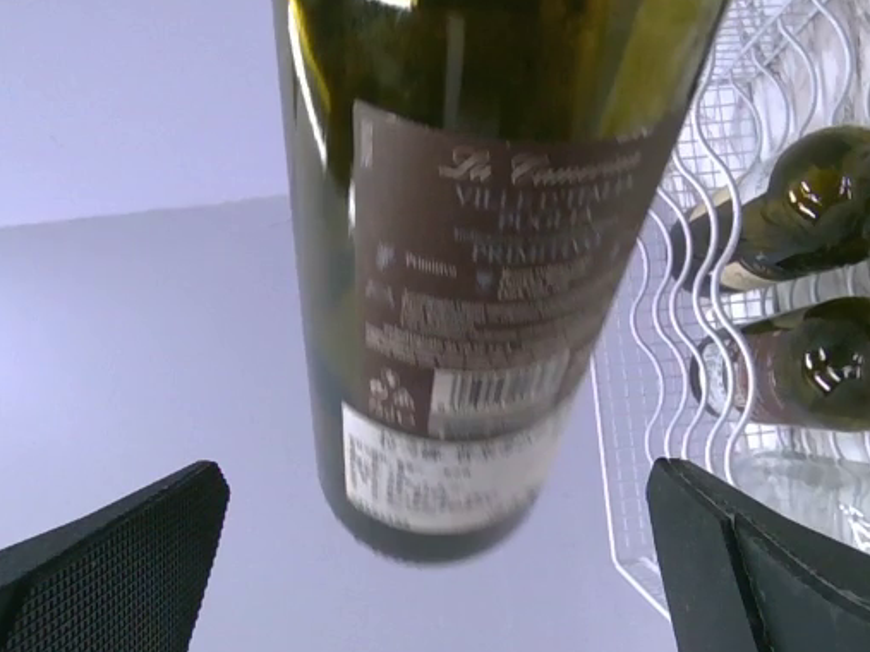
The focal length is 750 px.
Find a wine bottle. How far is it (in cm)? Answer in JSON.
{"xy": [846, 359], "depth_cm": 37.8}
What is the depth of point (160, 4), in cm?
60.6
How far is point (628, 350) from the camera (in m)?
0.76
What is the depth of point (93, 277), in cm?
80.2
